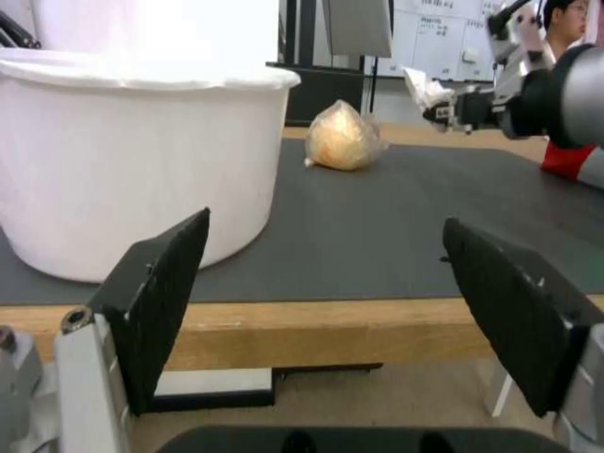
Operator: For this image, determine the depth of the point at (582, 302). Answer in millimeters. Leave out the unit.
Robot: 77
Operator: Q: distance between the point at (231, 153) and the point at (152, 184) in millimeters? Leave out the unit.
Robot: 44
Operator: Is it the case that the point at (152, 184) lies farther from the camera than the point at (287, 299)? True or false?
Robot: False.
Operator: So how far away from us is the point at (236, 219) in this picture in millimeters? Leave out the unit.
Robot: 201
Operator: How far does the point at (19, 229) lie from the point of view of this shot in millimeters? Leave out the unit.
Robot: 174
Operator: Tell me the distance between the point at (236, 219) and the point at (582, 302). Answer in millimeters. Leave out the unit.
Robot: 170
